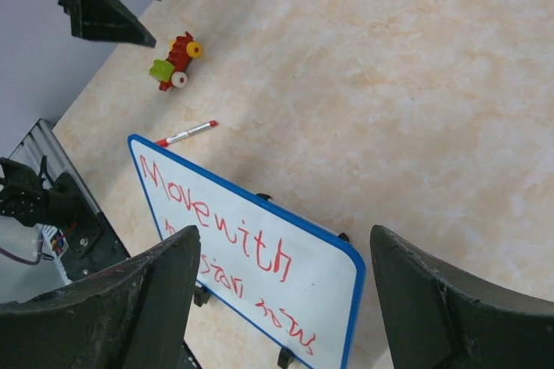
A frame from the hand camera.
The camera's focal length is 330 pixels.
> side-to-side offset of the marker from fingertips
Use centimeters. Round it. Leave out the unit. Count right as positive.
-13
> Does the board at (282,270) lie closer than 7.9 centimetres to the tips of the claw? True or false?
False
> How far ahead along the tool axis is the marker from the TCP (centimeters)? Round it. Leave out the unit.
36
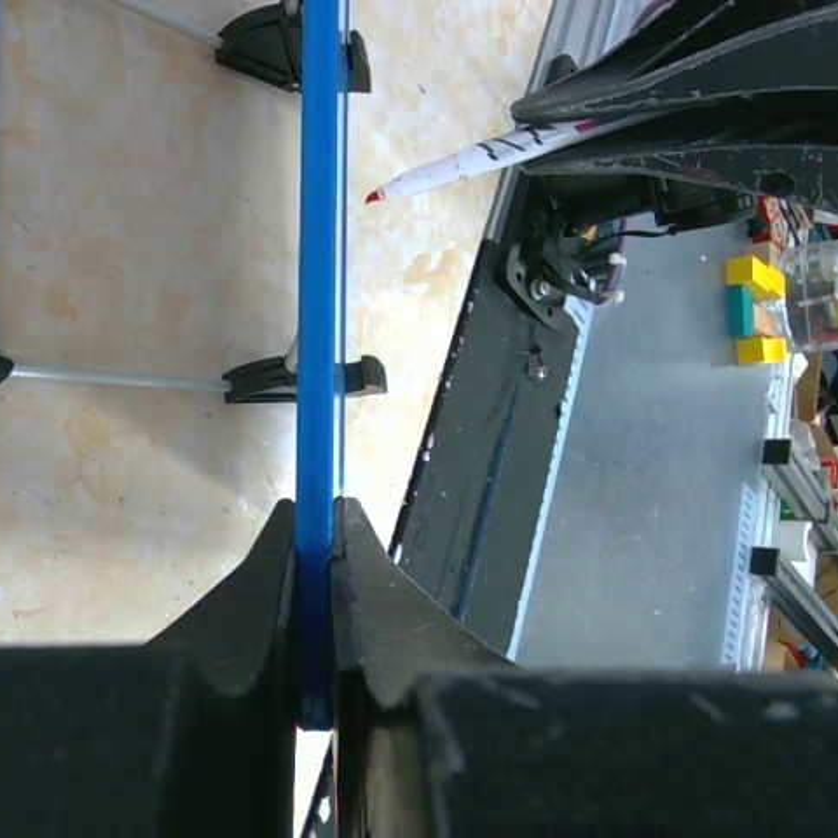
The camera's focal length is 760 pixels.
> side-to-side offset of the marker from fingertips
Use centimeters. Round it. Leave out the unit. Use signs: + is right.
6
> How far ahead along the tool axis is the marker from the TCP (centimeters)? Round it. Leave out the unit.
14
